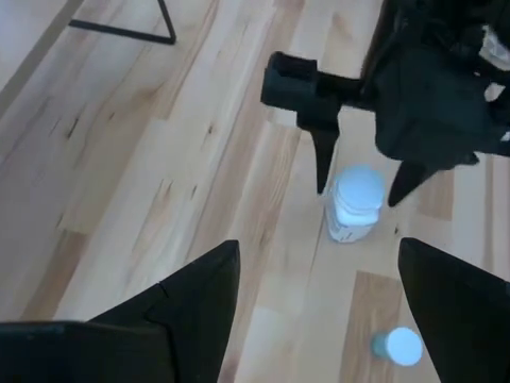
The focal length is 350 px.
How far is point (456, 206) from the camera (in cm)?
37.1
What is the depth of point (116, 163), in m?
0.38
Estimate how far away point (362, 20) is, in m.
0.48
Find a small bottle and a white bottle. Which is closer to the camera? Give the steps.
Small bottle: pixel (396, 345), depth: about 25.6 cm
White bottle: pixel (356, 192), depth: about 28.1 cm
Comparison: 25.6 < 28.1
Closer to the camera: small bottle
